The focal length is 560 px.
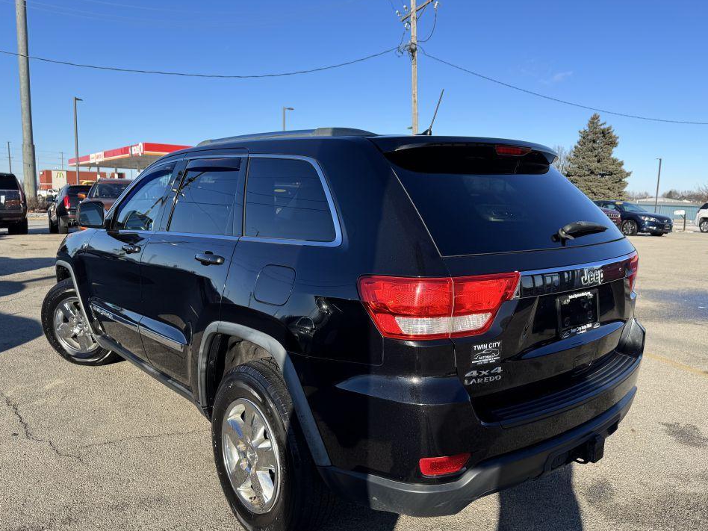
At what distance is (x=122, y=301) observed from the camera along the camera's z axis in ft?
12.3

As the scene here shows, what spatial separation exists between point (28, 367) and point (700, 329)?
701 centimetres

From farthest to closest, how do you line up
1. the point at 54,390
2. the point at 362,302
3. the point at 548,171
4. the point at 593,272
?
the point at 54,390 → the point at 548,171 → the point at 593,272 → the point at 362,302

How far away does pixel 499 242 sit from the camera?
2.18 m

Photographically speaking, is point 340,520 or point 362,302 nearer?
point 362,302

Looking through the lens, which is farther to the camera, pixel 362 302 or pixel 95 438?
pixel 95 438

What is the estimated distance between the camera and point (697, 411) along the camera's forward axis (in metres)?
3.97

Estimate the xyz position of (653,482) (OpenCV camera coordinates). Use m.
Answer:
(1.61, 1.17, 2.98)

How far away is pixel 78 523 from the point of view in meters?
2.57

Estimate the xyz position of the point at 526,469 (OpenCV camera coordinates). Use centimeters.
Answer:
(67, 79, 214)

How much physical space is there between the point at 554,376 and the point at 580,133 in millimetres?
62138

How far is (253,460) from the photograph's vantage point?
2467mm

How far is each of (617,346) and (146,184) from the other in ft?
10.2

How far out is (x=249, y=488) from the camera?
253 cm

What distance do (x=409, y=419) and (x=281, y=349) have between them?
2.01 feet

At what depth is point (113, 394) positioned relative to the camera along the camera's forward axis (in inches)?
163

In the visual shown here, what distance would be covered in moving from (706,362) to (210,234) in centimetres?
471

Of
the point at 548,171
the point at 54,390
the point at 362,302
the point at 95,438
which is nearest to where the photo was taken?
the point at 362,302

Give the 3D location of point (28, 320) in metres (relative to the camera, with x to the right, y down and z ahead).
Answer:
(-3.74, 0.63, 6.39)

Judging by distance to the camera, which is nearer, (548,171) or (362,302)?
(362,302)

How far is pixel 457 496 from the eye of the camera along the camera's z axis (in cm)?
200

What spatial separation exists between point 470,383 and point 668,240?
23.6m

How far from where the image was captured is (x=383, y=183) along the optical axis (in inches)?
87.5
